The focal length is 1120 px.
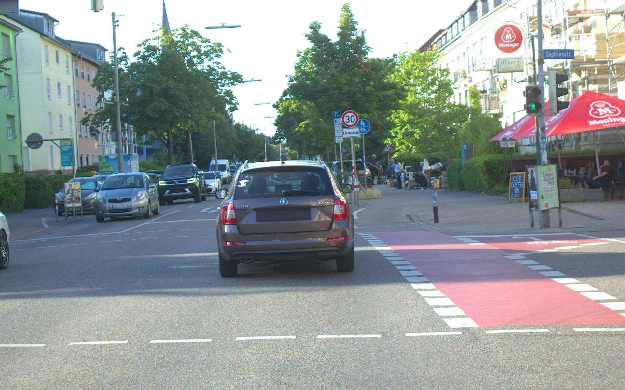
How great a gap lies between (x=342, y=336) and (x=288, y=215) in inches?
142

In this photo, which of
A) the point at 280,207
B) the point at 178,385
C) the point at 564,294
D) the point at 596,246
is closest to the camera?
the point at 178,385

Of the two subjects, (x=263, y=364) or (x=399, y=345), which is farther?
(x=399, y=345)

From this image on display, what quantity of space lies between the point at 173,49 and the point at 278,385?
62.6m

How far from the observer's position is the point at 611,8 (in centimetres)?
4386

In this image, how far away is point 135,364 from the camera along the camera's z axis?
8283 millimetres

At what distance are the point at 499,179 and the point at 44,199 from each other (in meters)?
23.8

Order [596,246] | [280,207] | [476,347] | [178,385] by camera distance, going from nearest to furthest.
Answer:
[178,385]
[476,347]
[280,207]
[596,246]

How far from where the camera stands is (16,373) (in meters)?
8.03

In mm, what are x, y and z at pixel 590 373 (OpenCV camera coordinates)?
(1926, 1248, 7668)

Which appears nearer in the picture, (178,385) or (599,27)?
(178,385)

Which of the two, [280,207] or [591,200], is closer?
[280,207]

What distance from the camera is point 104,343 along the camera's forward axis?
9.34 metres

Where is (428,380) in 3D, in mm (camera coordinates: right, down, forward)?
(794, 1268, 7519)

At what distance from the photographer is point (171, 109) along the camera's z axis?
70.1 metres

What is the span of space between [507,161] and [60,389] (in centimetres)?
3070

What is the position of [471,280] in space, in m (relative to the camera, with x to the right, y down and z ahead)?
(1.89, 1.04, 13.05)

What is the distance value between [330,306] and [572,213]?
51.8 ft

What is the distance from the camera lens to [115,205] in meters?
34.9

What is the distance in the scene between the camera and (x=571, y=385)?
7311mm

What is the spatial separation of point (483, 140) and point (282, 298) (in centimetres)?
3322

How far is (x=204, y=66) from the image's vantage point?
75.1 m

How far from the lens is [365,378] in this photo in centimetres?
766
